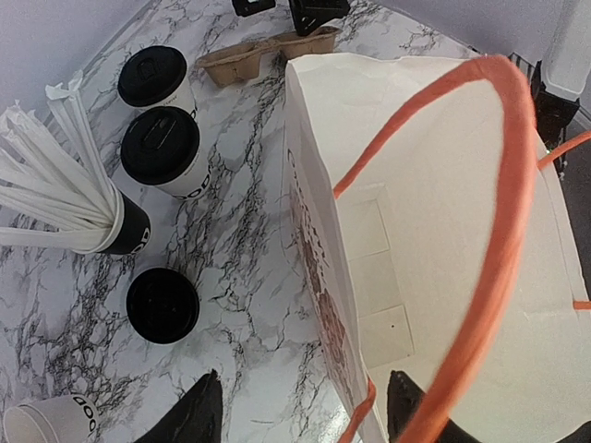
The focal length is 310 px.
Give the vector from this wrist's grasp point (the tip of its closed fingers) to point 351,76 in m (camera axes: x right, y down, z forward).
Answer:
(0.025, -0.130, 0.052)

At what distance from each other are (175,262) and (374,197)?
258 millimetres

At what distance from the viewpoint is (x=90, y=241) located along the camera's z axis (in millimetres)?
289

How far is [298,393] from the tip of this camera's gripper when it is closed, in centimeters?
29.1

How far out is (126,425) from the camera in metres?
0.327

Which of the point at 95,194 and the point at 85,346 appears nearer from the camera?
the point at 95,194

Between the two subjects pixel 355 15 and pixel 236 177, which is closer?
pixel 236 177

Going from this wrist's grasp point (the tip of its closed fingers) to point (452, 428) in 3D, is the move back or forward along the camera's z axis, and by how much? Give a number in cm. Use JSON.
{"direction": "back", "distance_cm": 3.5}

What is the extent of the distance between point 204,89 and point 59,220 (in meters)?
0.284

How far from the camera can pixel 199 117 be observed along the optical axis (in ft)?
1.374

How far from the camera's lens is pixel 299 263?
14.81 inches

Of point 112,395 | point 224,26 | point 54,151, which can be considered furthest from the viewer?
point 224,26

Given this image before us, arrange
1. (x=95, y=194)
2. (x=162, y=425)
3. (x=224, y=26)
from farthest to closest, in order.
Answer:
(x=224, y=26)
(x=95, y=194)
(x=162, y=425)

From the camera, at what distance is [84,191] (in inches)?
10.46

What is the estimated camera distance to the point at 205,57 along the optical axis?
0.391 meters

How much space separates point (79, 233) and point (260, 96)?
305mm

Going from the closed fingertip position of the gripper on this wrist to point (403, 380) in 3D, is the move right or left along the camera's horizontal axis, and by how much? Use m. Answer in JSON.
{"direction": "right", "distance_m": 0.029}

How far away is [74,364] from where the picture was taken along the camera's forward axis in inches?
13.47

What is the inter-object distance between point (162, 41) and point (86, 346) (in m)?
0.520

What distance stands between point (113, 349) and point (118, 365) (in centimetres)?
2.3

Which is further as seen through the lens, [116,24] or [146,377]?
[116,24]

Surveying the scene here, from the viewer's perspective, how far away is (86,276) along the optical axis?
0.369 meters

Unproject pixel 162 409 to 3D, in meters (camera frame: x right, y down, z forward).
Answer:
(-0.181, 0.238, 0.335)

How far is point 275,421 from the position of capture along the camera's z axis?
1.100ft

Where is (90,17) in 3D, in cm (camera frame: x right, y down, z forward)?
(-39.8, -39.9, 40.3)

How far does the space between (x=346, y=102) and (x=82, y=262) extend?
419 millimetres

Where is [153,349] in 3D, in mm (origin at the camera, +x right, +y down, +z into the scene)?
(-190, 157, 352)
